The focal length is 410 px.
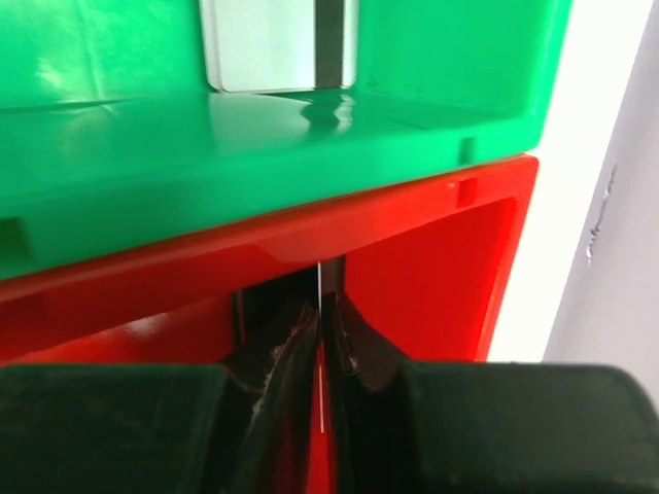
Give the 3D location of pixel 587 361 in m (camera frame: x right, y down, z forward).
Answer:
(0.291, 0.131, 0.446)

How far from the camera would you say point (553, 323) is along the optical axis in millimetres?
426

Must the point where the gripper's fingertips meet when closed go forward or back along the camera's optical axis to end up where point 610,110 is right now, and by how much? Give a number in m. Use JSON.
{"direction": "forward", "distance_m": 0.170}

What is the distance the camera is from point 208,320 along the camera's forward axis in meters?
0.155

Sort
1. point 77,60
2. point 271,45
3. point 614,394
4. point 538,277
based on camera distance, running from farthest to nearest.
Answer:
point 538,277, point 271,45, point 77,60, point 614,394

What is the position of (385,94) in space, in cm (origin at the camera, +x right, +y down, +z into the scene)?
(2.0, -5.0, 13.6)

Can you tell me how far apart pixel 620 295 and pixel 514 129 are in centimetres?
39.7

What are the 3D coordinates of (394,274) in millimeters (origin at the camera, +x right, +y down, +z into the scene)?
(27, 12, 158)

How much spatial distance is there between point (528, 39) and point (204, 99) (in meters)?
0.088

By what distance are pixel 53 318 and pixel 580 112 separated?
1.113 ft

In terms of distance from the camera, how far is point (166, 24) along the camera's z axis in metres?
0.111

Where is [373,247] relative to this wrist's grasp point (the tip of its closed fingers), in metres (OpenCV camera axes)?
(0.021, -0.017, 0.015)

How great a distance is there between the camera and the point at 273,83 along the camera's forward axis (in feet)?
0.430

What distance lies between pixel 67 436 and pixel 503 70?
0.384ft

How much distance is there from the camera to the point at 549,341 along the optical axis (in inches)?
17.33

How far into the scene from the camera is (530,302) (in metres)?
0.365

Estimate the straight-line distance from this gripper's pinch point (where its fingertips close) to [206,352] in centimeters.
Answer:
5.3

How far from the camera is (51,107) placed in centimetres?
10.0

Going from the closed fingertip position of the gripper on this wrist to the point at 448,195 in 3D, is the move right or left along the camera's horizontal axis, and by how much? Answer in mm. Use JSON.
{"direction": "right", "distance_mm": 30}

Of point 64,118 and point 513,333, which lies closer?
point 64,118

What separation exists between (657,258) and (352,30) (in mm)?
381

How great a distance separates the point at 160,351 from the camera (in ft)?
0.485

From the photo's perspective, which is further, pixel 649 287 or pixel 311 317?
pixel 649 287

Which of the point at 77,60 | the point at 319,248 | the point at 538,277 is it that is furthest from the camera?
the point at 538,277

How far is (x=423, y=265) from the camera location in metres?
0.146

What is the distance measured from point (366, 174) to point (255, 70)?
71 mm

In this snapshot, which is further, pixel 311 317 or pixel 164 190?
pixel 311 317
